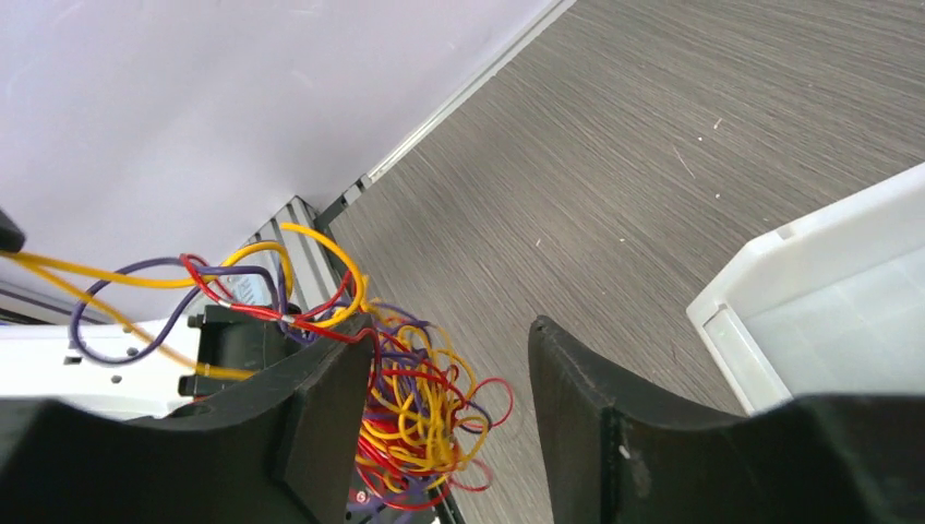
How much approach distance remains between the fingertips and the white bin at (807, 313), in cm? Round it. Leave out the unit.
8
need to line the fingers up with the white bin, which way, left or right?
right
